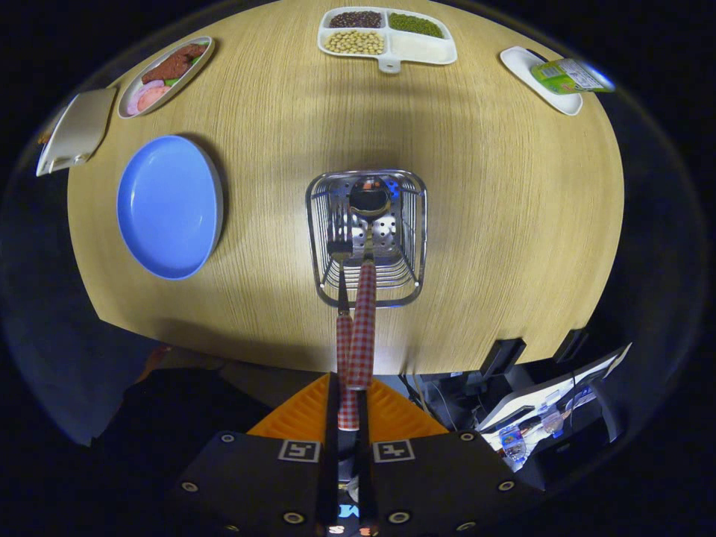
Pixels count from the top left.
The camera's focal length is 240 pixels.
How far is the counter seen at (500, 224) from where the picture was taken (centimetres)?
23.0 centimetres from the camera.

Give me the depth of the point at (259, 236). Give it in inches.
It's roughly 10.1 inches from the lens.

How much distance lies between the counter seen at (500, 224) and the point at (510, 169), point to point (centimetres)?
Approximately 7.1 centimetres.

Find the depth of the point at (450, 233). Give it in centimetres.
Looks like 24.0 centimetres.

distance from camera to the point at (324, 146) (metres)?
Approximately 0.212 metres.

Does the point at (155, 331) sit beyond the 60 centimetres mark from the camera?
no

